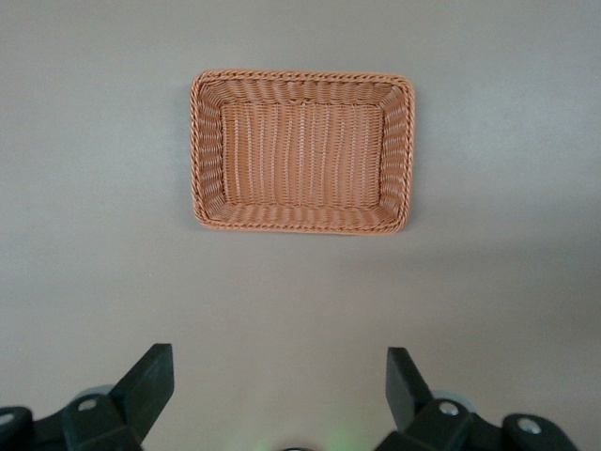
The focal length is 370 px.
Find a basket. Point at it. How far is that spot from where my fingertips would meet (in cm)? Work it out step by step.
Where the fingertips would meet: pixel (280, 367), depth: about 16.4 cm
Basket: pixel (299, 150), depth: about 62.1 cm
Ahead = object depth - fingertip depth = 62.1 - 16.4 = 45.7 cm
Right of the fingertips: about 0.3 cm
Down from the fingertips: about -19.6 cm
Distance = sqrt(ahead^2 + right^2 + down^2) = sqrt(45.7^2 + 0.3^2 + (-19.6)^2) = 49.7 cm
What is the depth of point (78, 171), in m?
0.638
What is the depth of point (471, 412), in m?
0.104
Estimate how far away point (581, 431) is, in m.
0.697
